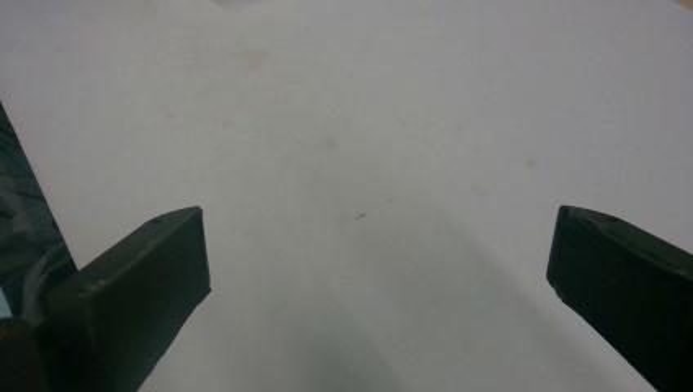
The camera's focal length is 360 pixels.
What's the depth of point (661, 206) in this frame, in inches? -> The z-distance from the camera to point (661, 206) is 8.1 in.
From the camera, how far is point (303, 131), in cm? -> The camera sees point (303, 131) at a depth of 21.2 cm.
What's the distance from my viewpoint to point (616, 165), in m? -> Point (616, 165) sits 0.220 m from the camera.
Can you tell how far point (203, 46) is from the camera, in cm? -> Point (203, 46) sits 24.3 cm from the camera.
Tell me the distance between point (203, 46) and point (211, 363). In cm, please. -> The 3D distance between point (203, 46) and point (211, 363) comes to 20.2 cm.
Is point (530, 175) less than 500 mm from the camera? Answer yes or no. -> yes
